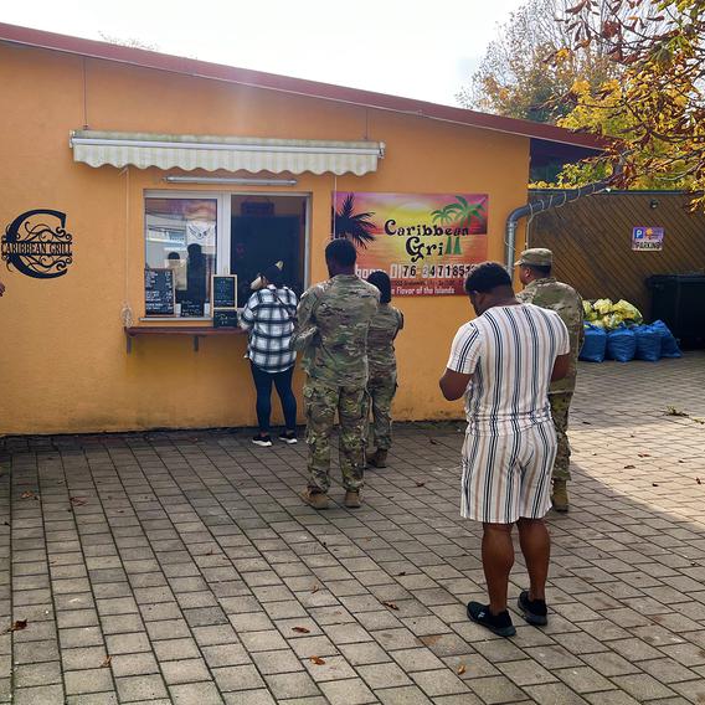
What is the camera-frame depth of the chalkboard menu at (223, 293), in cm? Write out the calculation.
Edges: (224, 275), (224, 308)
Actual span across the view ≈ 34.0 cm
Span in the image = 308 - 275 = 33 px
Focal length ≈ 850 px
Depth = focal length × actual span / span in the image = 850 × 34.0 / 33 = 875.8 cm
